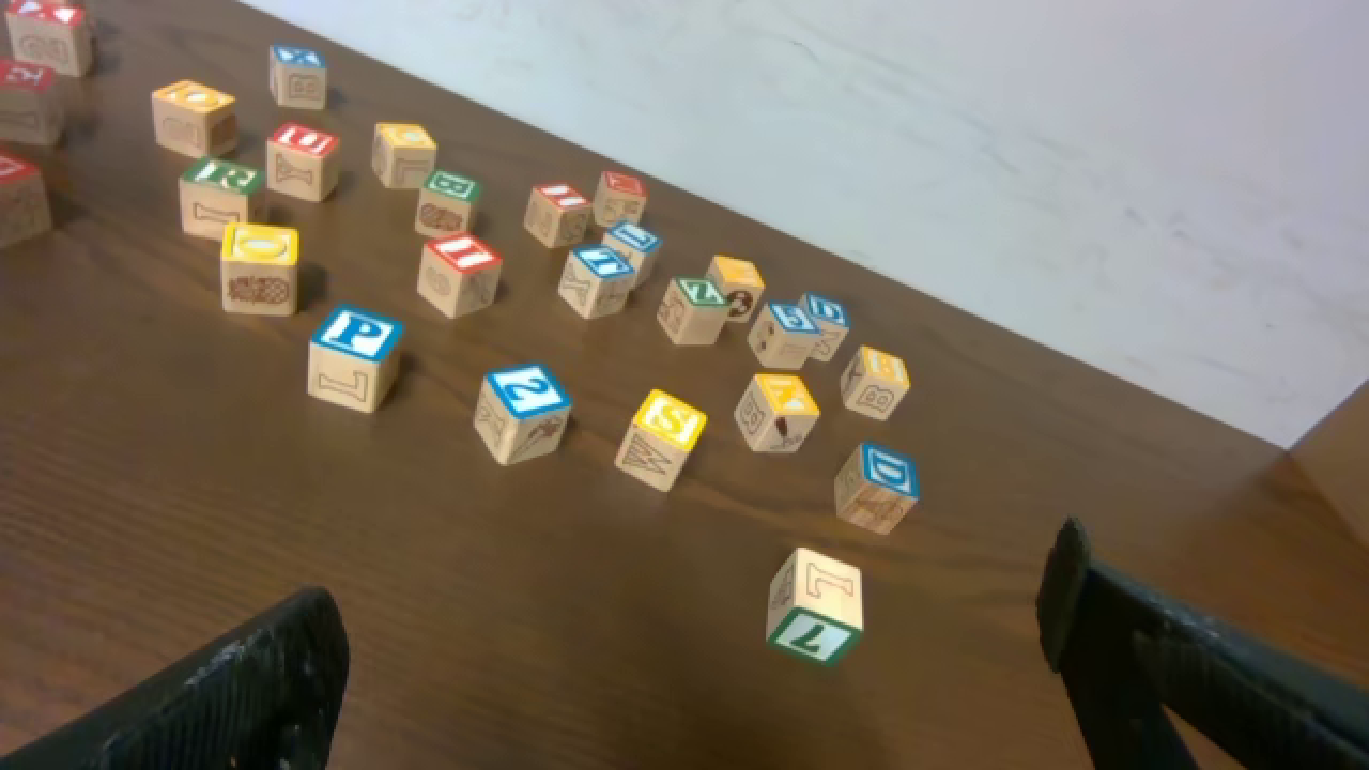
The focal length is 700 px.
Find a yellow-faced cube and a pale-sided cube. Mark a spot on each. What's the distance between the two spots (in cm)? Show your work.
Yellow-faced cube: pixel (668, 424), depth ≈ 31.9 cm
Pale-sided cube: pixel (525, 403), depth ≈ 29.6 cm
Offset in the image plane ≈ 6.2 cm
Depth offset = 31.9 - 29.6 = 2.3 cm
Straight-line distance = sqrt(offset in the image plane^2 + depth offset^2) = sqrt(6.2^2 + 2.3^2) = 6.6 cm
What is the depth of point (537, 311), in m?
0.402
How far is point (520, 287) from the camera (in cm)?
41.2
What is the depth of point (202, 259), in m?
0.336
